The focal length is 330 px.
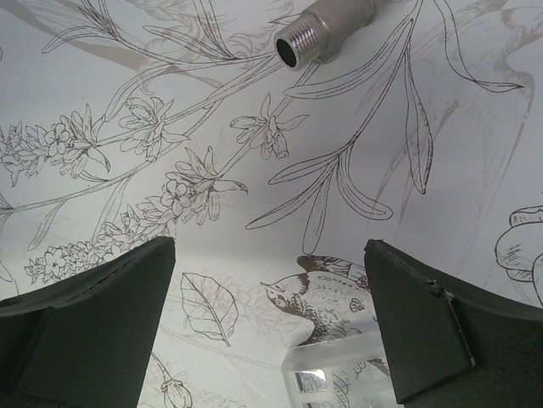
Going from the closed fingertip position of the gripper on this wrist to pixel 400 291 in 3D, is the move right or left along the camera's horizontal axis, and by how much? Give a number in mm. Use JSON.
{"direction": "right", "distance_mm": 48}

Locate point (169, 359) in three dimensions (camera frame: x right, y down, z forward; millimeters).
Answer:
(-65, 95, 205)

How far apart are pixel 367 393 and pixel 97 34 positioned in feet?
0.923

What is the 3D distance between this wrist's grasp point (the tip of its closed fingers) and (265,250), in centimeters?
4.6

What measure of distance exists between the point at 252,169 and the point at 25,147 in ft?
0.566

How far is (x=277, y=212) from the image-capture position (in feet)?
0.634

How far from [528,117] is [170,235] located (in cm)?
20.7

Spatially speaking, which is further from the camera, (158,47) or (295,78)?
(158,47)

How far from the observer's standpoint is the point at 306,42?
15.3 cm

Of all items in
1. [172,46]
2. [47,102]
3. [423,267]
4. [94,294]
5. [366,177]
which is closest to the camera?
[94,294]

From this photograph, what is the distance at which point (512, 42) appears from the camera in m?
0.169

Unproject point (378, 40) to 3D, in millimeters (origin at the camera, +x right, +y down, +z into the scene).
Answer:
(58, -92, 184)

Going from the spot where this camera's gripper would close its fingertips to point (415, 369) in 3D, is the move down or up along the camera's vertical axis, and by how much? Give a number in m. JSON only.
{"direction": "down", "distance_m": 0.031}

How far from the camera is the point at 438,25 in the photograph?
0.583 feet

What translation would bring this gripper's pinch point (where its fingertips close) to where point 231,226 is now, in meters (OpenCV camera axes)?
(-0.020, -0.006, 0.050)

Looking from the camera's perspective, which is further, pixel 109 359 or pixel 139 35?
pixel 139 35

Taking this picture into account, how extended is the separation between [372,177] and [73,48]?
0.223m

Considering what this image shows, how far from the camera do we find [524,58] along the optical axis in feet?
0.549

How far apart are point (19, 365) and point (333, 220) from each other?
15.0cm

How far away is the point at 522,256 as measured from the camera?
0.538ft

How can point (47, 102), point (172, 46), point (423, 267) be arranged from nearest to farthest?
1. point (423, 267)
2. point (172, 46)
3. point (47, 102)

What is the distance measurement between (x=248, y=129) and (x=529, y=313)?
0.161 meters

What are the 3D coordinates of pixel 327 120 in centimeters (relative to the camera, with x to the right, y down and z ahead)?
(3.0, -4.8, 18.9)

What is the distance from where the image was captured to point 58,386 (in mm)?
72

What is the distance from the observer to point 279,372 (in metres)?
0.189

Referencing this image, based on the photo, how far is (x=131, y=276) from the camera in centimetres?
10.4

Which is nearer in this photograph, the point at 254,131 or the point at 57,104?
the point at 254,131
